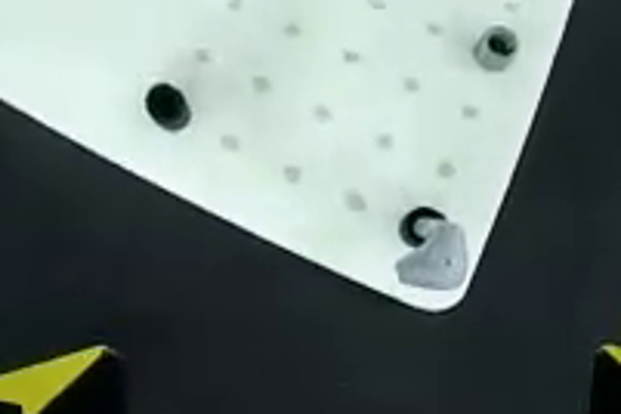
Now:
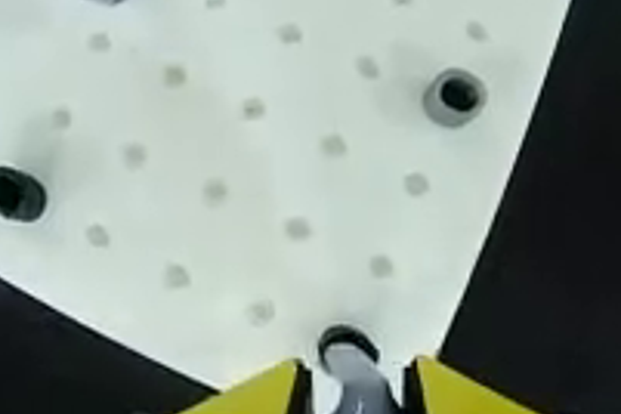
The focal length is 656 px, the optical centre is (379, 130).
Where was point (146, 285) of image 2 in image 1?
[268, 180]
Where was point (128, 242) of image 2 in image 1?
[254, 148]
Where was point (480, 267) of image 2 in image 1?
[517, 172]
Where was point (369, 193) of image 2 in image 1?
[436, 116]
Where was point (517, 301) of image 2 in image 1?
[544, 204]
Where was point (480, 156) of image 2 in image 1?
[516, 91]
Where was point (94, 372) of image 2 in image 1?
[217, 253]
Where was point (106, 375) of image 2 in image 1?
[227, 255]
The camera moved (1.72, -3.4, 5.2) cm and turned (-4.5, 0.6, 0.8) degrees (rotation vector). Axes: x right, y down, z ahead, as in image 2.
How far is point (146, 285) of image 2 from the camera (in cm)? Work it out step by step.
Same point in image 1: (268, 180)
Lens distortion: too large to triangulate
Depth by eye ≈ 13.4 cm
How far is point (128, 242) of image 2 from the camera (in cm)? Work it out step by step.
Same point in image 1: (254, 148)
Lens distortion: too large to triangulate
Depth by eye ≈ 13.4 cm
